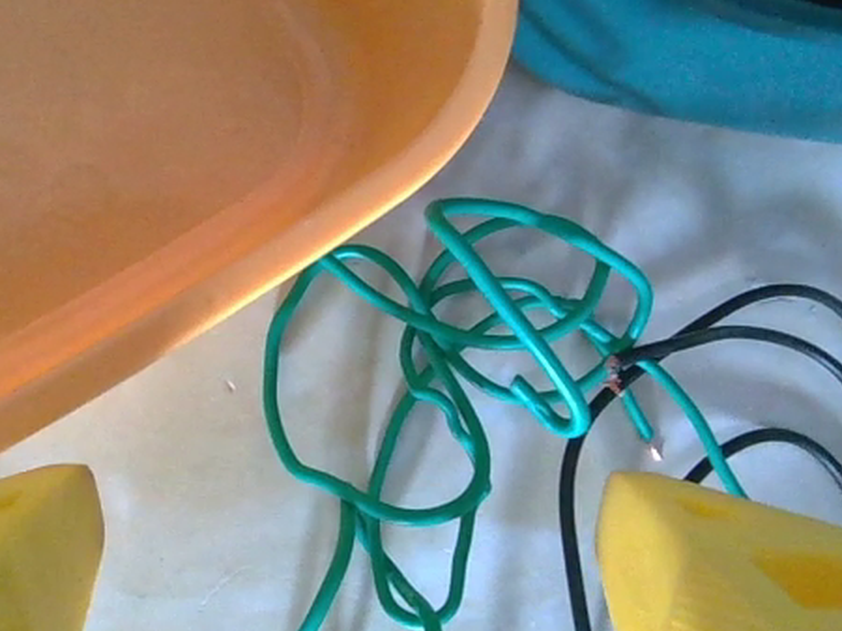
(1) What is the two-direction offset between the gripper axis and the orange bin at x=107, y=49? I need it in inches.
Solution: left: 2.1, then up: 1.5
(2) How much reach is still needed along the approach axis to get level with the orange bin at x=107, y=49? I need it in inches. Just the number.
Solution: 3.8
